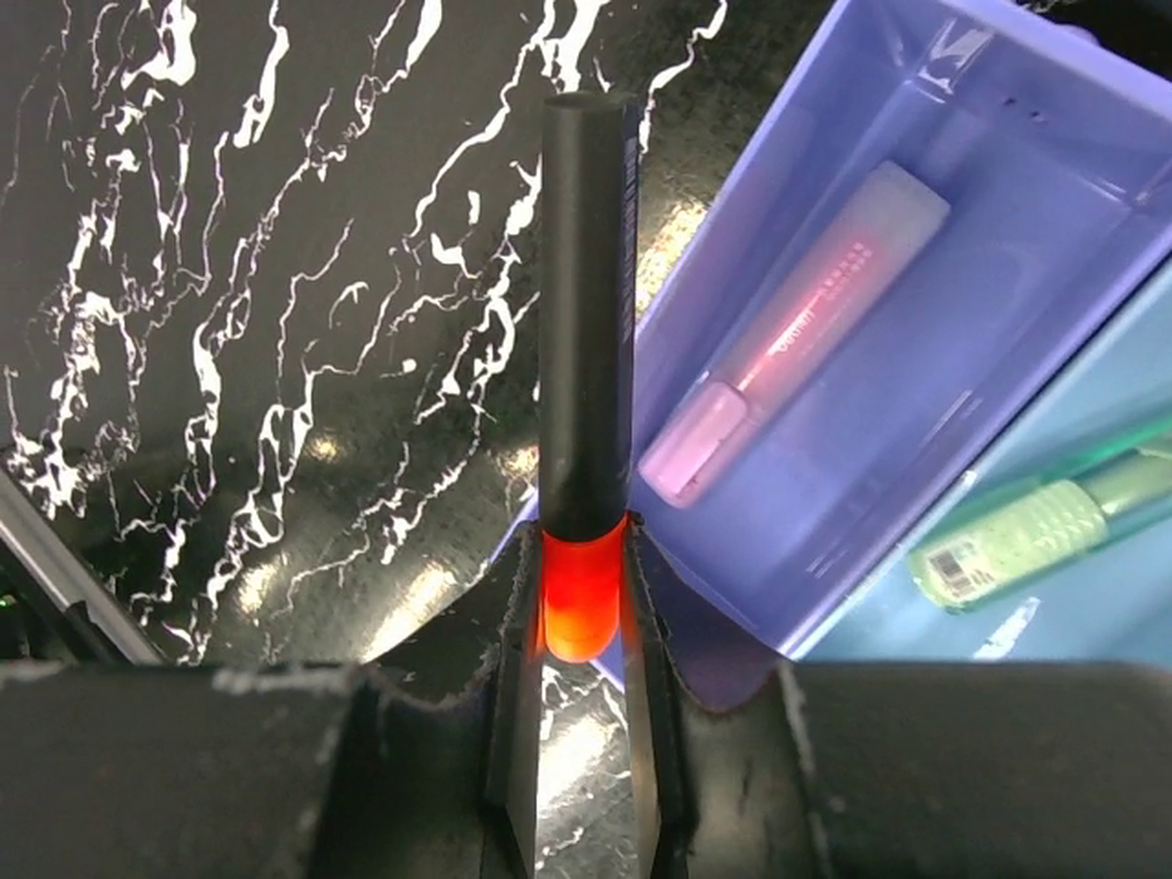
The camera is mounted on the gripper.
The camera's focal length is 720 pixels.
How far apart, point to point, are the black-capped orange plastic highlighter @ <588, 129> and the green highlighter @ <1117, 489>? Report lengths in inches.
Around 6.6 in, point to point.

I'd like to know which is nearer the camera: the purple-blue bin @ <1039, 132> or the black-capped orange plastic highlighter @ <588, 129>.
The black-capped orange plastic highlighter.

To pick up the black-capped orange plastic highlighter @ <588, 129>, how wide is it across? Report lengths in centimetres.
About 1.5 cm.

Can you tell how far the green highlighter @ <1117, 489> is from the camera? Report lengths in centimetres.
The green highlighter @ <1117, 489> sits about 18.2 cm away.

